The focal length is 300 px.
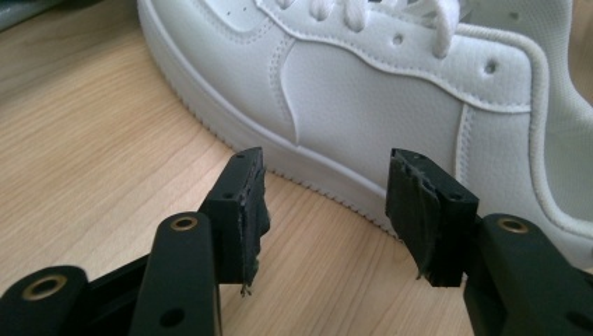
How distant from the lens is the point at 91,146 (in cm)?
14.6

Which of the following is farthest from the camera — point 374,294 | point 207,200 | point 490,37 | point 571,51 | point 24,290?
point 571,51

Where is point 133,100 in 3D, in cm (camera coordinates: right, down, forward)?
(-8.7, -3.6, 16.2)

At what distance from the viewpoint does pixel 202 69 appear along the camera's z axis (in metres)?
0.143

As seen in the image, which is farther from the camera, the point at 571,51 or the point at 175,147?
the point at 571,51

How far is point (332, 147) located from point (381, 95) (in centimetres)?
3.1

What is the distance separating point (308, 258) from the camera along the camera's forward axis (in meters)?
0.152

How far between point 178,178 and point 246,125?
4.4cm

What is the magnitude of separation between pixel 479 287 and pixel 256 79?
110 millimetres

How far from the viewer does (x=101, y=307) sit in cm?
6.3

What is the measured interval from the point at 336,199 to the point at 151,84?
0.121 metres

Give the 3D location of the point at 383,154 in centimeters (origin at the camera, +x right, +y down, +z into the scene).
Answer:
(3.7, -0.5, 12.7)

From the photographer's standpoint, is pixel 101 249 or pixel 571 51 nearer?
pixel 101 249

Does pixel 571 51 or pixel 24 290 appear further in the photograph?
pixel 571 51

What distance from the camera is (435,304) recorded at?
0.526 ft

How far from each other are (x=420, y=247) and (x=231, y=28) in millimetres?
115

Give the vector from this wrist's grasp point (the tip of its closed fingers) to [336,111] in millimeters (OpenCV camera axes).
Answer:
(7, -30, 15)

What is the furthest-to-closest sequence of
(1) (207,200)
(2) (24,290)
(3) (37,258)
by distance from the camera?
(3) (37,258) → (1) (207,200) → (2) (24,290)

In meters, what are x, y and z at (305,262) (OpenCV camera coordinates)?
(0.005, 0.047, 0.151)

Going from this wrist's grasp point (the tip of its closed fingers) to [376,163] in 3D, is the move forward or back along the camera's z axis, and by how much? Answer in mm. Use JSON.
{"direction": "forward", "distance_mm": 18}

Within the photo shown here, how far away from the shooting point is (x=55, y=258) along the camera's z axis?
12.4cm

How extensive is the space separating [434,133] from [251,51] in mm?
83

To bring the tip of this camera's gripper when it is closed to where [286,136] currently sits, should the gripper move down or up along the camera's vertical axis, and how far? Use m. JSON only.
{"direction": "up", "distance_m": 0.021}

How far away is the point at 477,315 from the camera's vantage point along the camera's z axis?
6.9 centimetres

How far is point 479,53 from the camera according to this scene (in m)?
0.099

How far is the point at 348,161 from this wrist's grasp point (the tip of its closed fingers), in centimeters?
2.9

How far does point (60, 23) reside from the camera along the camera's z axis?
169 mm
